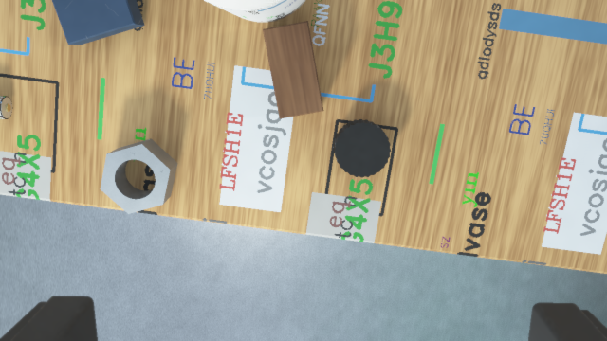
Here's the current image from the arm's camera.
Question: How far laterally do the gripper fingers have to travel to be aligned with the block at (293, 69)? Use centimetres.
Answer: left by 1.1 cm

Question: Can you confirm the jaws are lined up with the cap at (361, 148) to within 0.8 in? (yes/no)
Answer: no

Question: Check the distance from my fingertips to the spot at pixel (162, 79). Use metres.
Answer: approximately 0.269 m

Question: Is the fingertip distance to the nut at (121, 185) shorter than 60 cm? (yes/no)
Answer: yes

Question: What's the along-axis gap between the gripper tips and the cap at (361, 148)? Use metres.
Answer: approximately 0.236 m

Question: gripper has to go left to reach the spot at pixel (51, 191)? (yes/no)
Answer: yes

